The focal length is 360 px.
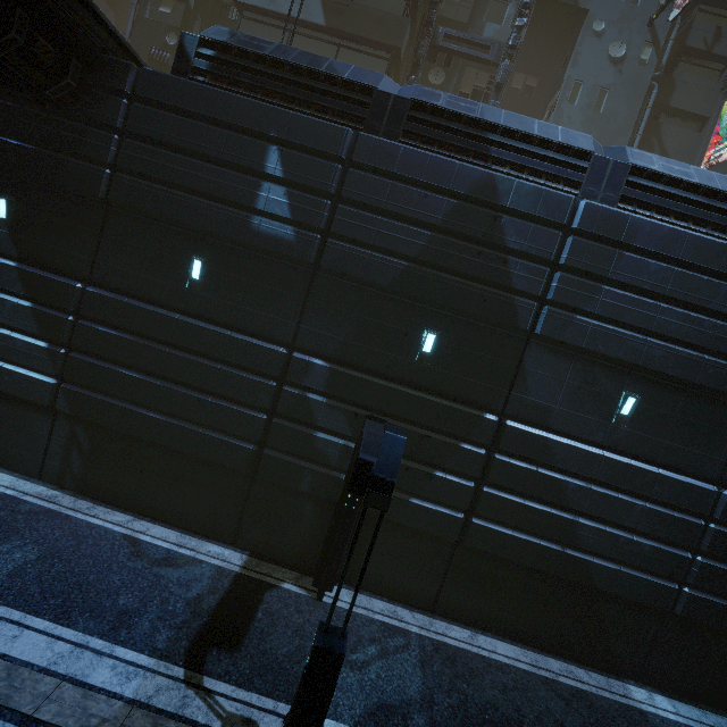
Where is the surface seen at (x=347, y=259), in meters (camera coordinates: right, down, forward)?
(-0.43, -2.74, 9.58)

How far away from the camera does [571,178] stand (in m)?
9.59

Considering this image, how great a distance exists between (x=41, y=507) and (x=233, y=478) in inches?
195

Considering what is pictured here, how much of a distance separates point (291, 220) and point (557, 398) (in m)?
8.52

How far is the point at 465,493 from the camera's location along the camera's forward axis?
9.83 meters

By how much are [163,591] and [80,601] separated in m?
1.53

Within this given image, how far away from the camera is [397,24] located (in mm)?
18203

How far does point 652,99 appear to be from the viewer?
20.7 meters

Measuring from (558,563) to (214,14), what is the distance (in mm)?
31864

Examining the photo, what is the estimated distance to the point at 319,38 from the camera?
18688mm

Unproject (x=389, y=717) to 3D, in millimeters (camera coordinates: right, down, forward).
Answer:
(499, 6913, 7102)

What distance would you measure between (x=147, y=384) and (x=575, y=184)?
1286 cm

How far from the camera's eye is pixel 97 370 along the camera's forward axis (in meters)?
10.1

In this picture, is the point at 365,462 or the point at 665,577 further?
the point at 665,577

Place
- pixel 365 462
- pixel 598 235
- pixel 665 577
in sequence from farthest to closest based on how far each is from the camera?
pixel 665 577
pixel 598 235
pixel 365 462

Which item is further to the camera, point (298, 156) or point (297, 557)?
point (297, 557)

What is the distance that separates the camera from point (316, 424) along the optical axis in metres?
9.91

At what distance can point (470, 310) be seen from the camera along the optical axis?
951 centimetres

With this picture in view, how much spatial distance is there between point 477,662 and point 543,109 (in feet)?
97.2

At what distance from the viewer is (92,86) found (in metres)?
9.78

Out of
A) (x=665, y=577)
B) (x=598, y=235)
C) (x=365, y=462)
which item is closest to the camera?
(x=365, y=462)

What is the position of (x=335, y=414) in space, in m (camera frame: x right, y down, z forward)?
(-0.75, 1.37, 9.86)
